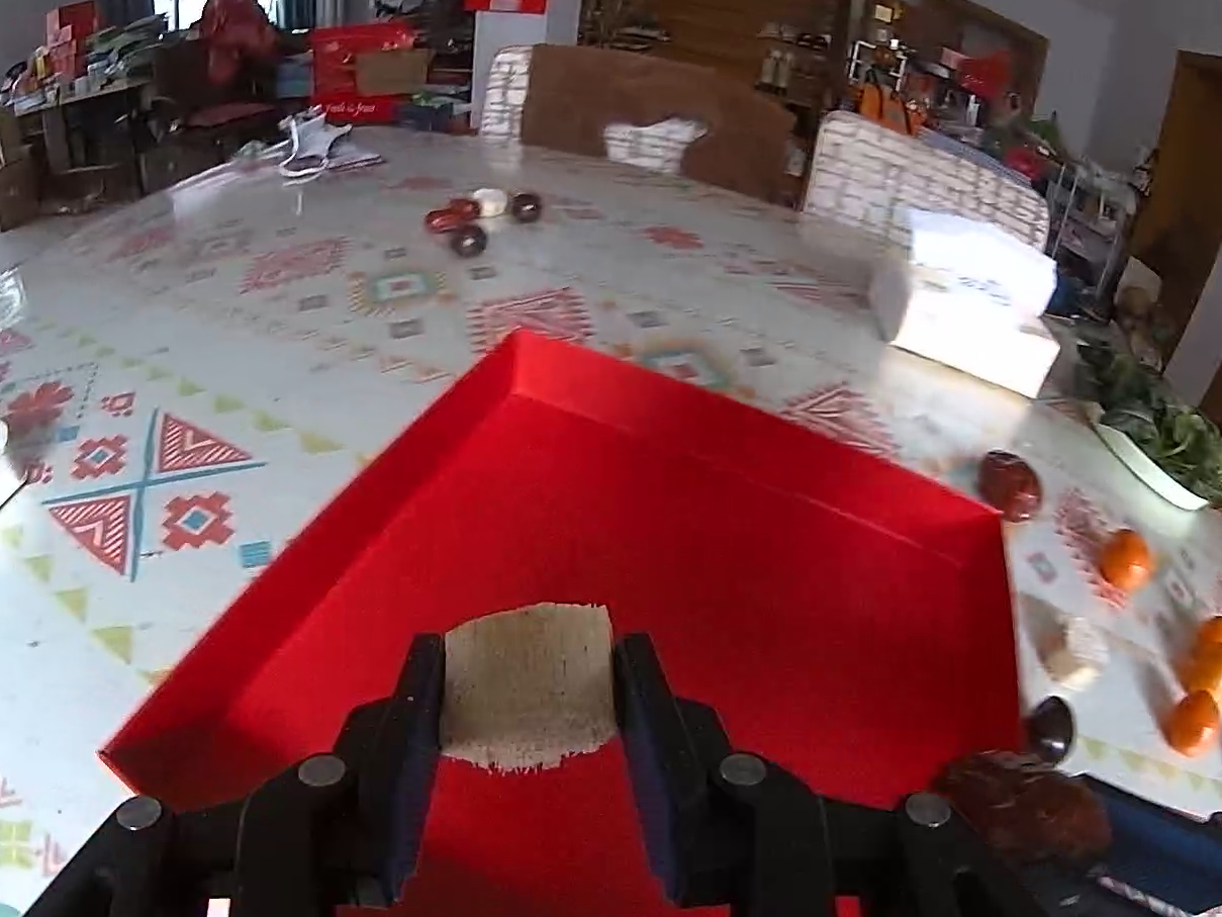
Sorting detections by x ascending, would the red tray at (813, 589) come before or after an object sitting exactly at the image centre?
after

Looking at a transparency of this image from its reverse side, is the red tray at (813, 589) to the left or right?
left

